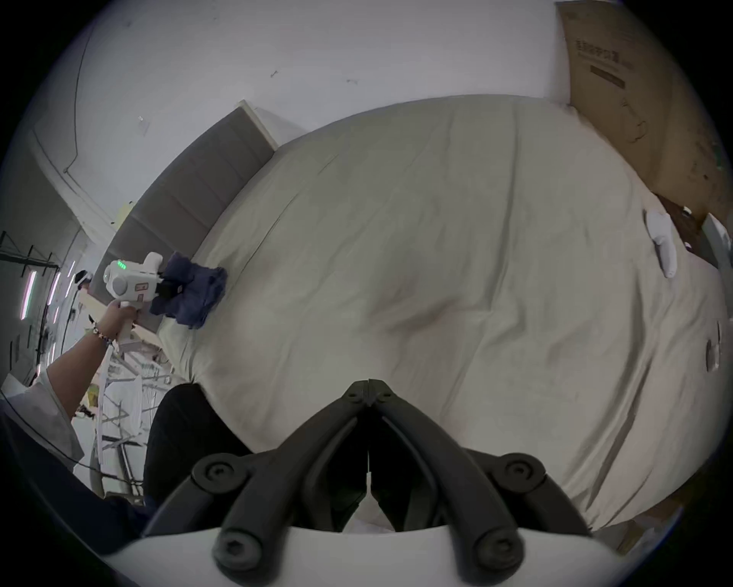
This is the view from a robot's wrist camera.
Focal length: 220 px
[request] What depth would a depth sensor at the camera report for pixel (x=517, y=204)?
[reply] I'd say 0.260m.
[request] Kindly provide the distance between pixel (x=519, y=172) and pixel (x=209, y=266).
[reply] Straight line: 0.825m.
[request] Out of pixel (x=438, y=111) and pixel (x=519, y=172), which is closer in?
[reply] Going with pixel (x=519, y=172).
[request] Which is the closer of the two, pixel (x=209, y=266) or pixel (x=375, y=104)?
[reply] Pixel (x=209, y=266) is closer.
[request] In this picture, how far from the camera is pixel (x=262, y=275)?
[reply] That's 0.401m.
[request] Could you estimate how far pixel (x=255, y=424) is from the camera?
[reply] Its depth is about 0.256m.
